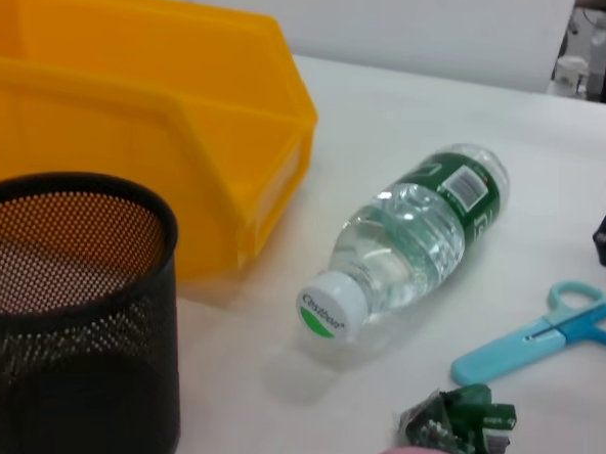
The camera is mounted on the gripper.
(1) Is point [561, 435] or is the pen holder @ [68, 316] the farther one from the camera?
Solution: Point [561, 435].
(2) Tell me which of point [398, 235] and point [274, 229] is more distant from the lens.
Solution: Point [274, 229].
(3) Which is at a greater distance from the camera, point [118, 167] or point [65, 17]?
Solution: Point [65, 17].
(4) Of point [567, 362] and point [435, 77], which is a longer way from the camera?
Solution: Point [435, 77].
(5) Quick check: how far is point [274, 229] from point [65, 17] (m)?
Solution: 0.196 meters.
